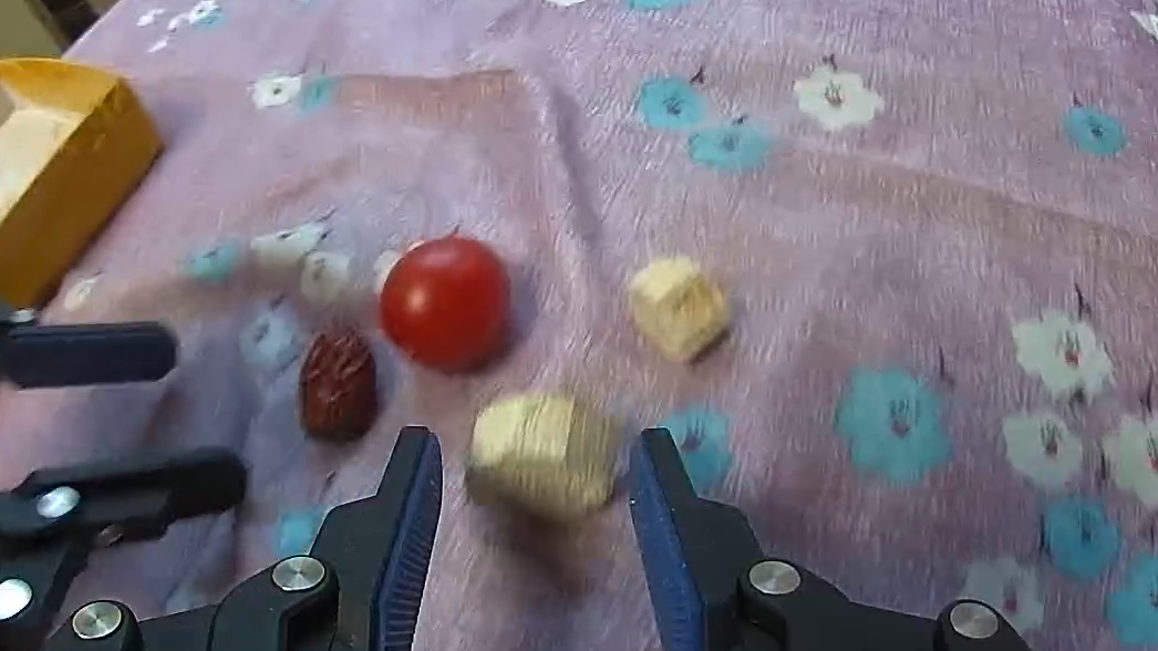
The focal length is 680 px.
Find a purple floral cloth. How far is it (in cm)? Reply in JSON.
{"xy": [975, 128], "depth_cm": 16.1}
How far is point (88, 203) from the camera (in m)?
0.24
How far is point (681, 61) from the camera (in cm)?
20.9
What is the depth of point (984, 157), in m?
0.15
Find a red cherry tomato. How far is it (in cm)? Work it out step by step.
Location: (447, 293)
Edges: (445, 237), (445, 371)
Apparent size = 371 - 237 = 134 px
Real size ≈ 3.0 cm
Depth = focal length × real size / apparent size = 680 × 3.0 / 134 = 15.2 cm
